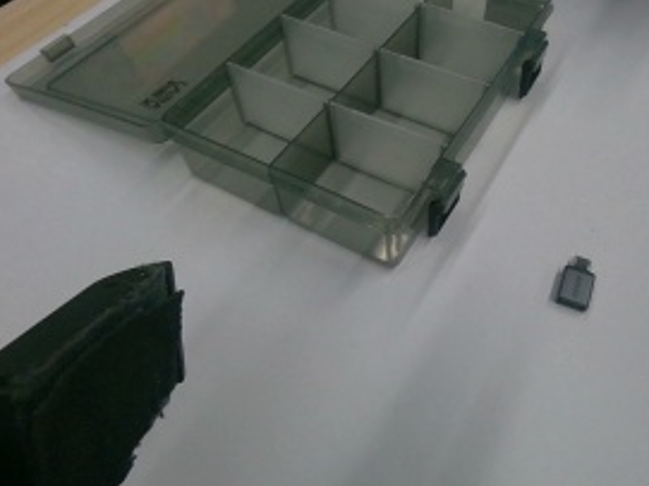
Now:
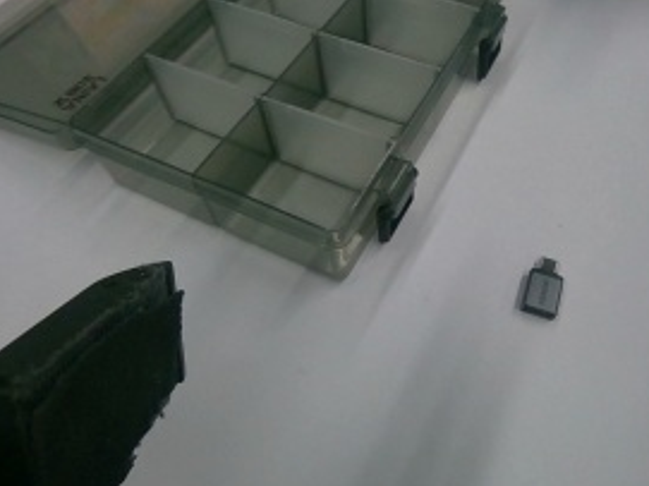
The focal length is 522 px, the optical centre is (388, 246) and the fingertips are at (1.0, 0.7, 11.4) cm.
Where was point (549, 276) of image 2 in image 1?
[582, 272]
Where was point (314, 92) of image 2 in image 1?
[371, 103]
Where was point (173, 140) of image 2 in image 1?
[243, 139]
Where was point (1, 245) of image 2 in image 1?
[89, 224]
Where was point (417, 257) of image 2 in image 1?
[462, 251]
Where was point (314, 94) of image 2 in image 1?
[371, 105]
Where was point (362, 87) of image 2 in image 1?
[415, 99]
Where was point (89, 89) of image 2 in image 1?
[173, 92]
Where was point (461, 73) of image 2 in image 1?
[504, 90]
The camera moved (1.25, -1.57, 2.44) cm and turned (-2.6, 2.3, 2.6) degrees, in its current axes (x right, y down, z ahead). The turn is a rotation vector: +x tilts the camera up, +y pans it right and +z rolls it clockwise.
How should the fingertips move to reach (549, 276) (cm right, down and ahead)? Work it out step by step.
Same point in image 1: (582, 272)
Lens distortion: small
Corrected for the turn = (582, 272) rotated by (2.6, -2.3, -2.6) degrees = (559, 240)
Disparity in y = 240 - 276 = -36 px
Pixels from centre = 240 - 246 = -6 px
Depth = (focal length * move down - pixels from centre * move ahead) / disparity = (522 * (-1.57) - (-6) * 2.44) / (-36) = (-819.54 - (-14.64)) / (-36) = -804.9 / (-36) = 22.4 cm
Right of the camera = (x - centre x) * depth / focal length = (549 - 388) * 22.4 / 522 = 6.9 cm
Down from the camera = (y - centre y) * depth / focal length = (276 - 246) * 22.4 / 522 = 1.3 cm
Offset = (right, down, depth) - fingertips = (6.9, 1.3, 22.4) - (1.0, 0.7, 11.4) = (5.9, 0.6, 11.0) cm
Between the fingers? no
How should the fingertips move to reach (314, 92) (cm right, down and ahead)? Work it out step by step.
Same point in image 1: (371, 103)
Lens distortion: small
Corrected for the turn = (371, 103) rotated by (2.6, -2.3, -2.6) degrees = (342, 78)
Disparity in x = 342 - 314 = 28 px
Pixels from centre = 342 - 388 = -46 px
Depth = (focal length * move right - pixels from centre * move ahead) / disparity = (522 * 1.25 - (-46) * 2.44) / 28 = (652.5 - (-112.24)) / 28 = 764.74 / 28 = 27.3 cm
Right of the camera = (x - centre x) * depth / focal length = (314 - 388) * 27.3 / 522 = -3.9 cm
Down from the camera = (y - centre y) * depth / focal length = (92 - 246) * 27.3 / 522 = -8.1 cm
Offset = (right, down, depth) - fingertips = (-3.9, -8.1, 27.3) - (1.0, 0.7, 11.4) = (-4.9, -8.8, 15.9) cm
Between the fingers? no
